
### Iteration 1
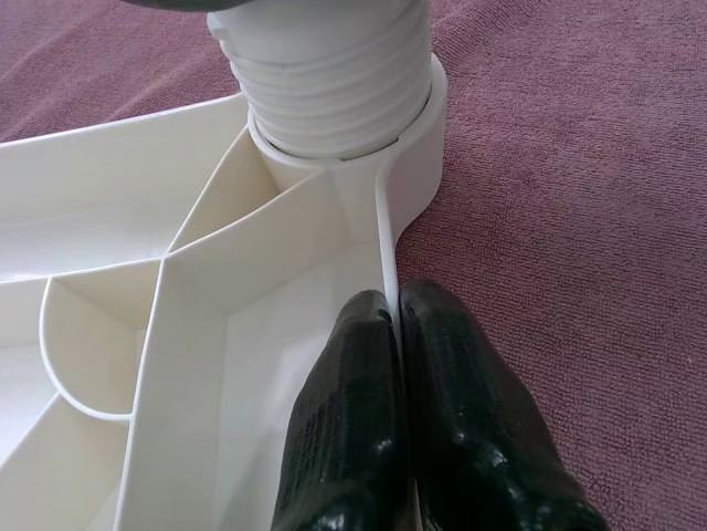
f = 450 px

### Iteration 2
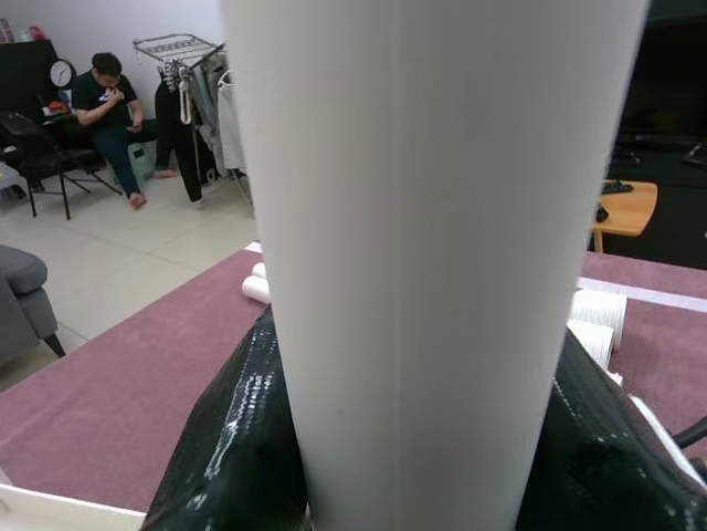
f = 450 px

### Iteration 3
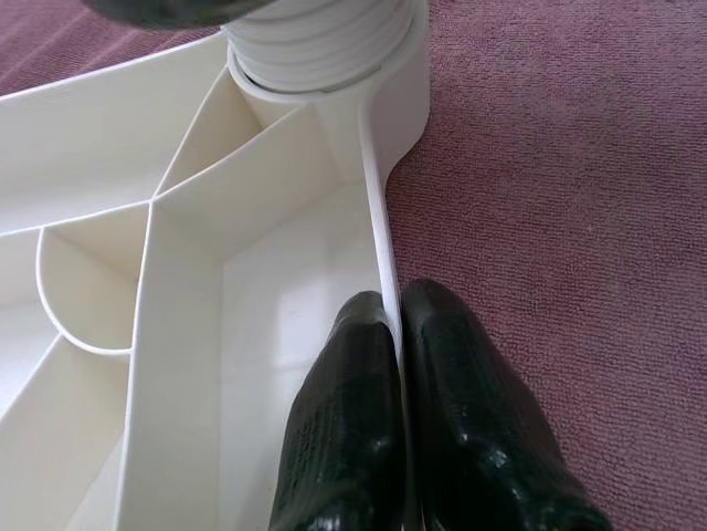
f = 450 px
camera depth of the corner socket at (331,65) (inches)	4.1
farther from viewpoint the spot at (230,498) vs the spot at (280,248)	spot at (280,248)
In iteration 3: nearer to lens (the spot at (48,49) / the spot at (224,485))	spot at (224,485)
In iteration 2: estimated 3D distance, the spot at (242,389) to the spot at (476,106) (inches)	1.8
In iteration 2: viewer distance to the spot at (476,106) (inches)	1.8
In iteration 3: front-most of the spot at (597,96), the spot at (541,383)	spot at (541,383)
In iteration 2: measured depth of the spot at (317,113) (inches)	1.9
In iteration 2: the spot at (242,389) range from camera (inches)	2.4
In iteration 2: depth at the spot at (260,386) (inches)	2.4
